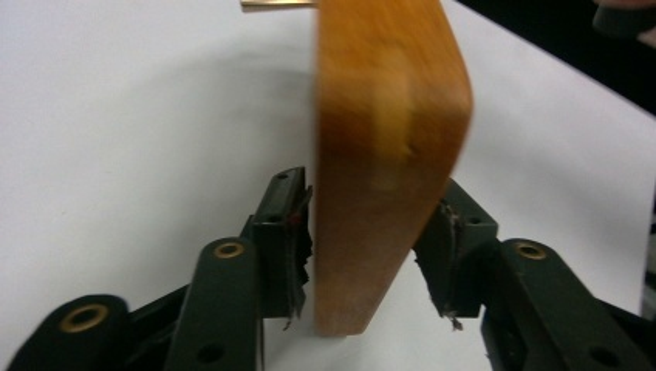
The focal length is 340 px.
[request] Which of these two is further from the camera: the spot at <543, 266>, the spot at <181, 138>?
[reply] the spot at <181, 138>
[request] How far apart, point to point, are the spot at <543, 266> and the spot at <181, 138> (cm)? Roughly is fine.
[reply] ~17 centimetres
[request] depth of the spot at <464, 93>
In cm, please. Roughly is fine.
[reply] ~5 centimetres
[request] the depth at the spot at <226, 305> (cm)? Roughly is fine.
[reply] ~6 centimetres
[request] Length of the straight line joining the spot at <98, 190> and the spot at <226, 305> (cm)? Roughly is fine.
[reply] ~13 centimetres
[request] Distance of the spot at <464, 93> relative to the spot at <127, 211> (cm)? Roughly is fine.
[reply] ~15 centimetres
